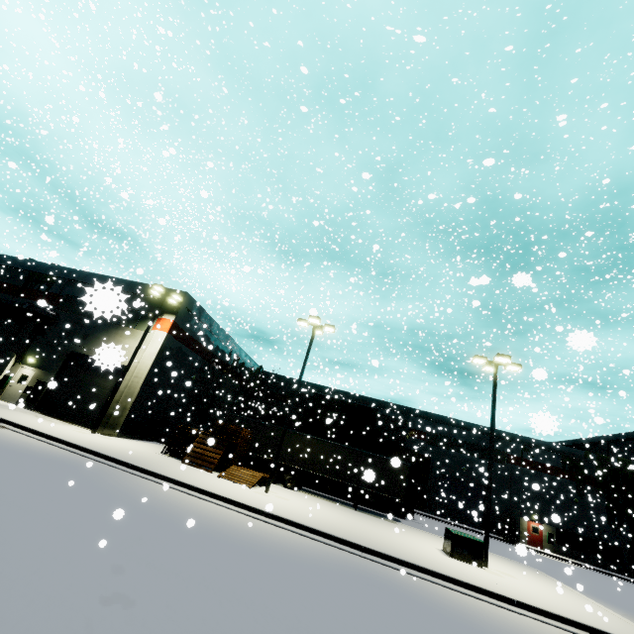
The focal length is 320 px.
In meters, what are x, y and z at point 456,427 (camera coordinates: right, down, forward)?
(16.89, 13.40, 38.47)

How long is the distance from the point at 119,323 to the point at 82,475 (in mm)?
16437

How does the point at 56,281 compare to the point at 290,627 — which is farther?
the point at 56,281

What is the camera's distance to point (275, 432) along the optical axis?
25.9m

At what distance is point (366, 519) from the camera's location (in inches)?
698

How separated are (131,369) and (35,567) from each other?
1970 centimetres

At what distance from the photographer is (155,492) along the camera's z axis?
11.2m

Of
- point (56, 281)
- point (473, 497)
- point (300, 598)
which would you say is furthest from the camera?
point (473, 497)

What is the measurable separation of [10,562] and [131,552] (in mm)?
2000

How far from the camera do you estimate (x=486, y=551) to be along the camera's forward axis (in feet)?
47.4

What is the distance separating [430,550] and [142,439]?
2006 centimetres

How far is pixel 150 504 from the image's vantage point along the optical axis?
969 centimetres

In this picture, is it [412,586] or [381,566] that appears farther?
[381,566]

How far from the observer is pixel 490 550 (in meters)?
22.8

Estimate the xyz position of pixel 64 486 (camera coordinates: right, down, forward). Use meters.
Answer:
(-7.13, 4.81, 8.97)

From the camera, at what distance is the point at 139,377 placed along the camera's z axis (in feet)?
71.9

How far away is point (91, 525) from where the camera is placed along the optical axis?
6984 mm

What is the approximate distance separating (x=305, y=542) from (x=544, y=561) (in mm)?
27421

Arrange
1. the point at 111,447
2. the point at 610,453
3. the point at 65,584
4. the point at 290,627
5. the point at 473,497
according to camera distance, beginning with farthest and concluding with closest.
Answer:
the point at 610,453 → the point at 473,497 → the point at 111,447 → the point at 290,627 → the point at 65,584

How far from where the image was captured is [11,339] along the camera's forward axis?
2480 centimetres

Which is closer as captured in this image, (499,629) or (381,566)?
(499,629)

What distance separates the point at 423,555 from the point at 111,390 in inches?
847

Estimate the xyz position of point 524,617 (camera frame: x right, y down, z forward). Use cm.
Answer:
(635, 920, 970)
